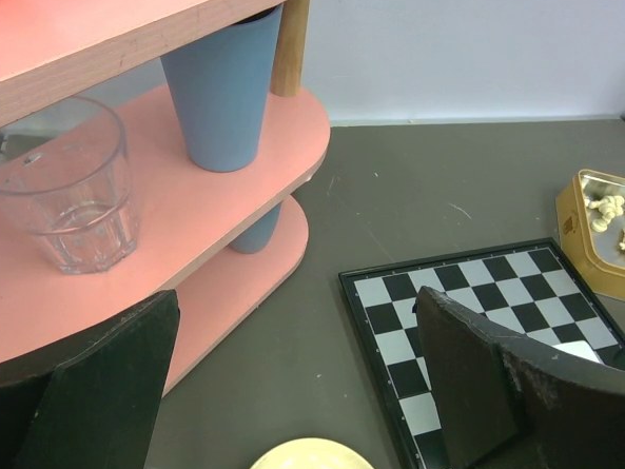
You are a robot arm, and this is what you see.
i need the depth for the round cream plate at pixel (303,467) 38.3 centimeters or so.
From the jaws, how far left or right is the round cream plate? Probably 0.8 centimeters right.
distance camera the blue cup at pixel (218,76) I'd estimate 26.4 centimeters.
Tell me if the tool tip is pointed at the blue cup at pixel (218,76) with no more than 3 centimeters of miss. (yes/no) No.
